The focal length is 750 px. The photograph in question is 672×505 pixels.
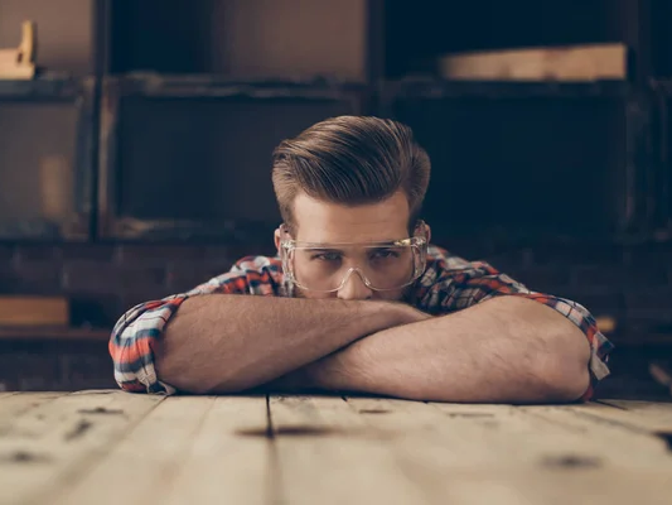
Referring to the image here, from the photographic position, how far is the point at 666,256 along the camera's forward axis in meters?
2.99

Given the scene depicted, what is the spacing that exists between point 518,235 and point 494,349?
1373 millimetres

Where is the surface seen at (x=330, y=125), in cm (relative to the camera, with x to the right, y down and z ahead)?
(-1, -31, 184)

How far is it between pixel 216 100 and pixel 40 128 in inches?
25.5

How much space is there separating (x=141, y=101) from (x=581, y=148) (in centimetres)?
157

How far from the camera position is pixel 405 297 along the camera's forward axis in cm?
175

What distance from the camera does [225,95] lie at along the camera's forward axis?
2.62m

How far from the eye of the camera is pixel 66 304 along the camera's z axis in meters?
2.70

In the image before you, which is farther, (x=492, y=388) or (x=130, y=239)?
(x=130, y=239)

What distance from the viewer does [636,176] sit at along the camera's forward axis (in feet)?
8.62

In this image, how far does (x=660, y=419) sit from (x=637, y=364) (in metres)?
2.00

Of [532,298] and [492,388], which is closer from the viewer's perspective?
[492,388]

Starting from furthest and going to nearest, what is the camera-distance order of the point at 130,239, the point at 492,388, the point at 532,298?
1. the point at 130,239
2. the point at 532,298
3. the point at 492,388

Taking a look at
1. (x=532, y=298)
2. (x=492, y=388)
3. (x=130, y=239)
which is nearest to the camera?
(x=492, y=388)

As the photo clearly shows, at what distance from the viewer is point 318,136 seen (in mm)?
1808

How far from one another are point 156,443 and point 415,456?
0.27 meters

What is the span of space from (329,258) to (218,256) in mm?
1343

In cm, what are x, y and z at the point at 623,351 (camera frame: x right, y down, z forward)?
(109, 37, 283)

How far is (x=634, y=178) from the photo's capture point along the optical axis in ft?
8.63

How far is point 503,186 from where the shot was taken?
2690 millimetres

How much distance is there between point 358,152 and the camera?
5.78 ft

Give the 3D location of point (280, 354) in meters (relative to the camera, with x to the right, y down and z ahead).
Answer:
(-0.10, 0.18, 1.37)

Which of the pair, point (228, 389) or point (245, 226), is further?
point (245, 226)
